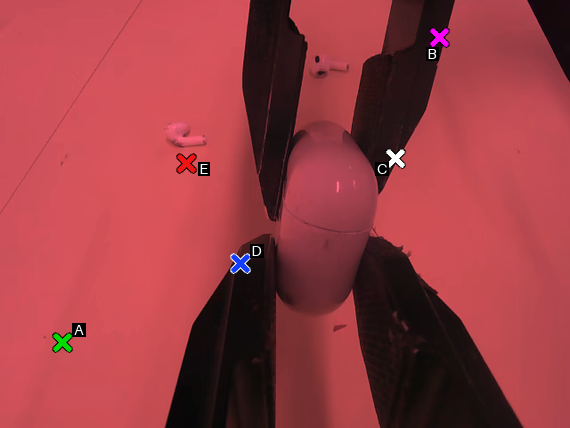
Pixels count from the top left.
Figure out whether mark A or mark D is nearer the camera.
Mark D

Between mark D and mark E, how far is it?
About 173mm

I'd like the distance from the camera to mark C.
About 89mm

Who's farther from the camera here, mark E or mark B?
Mark E

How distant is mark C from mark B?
About 29mm

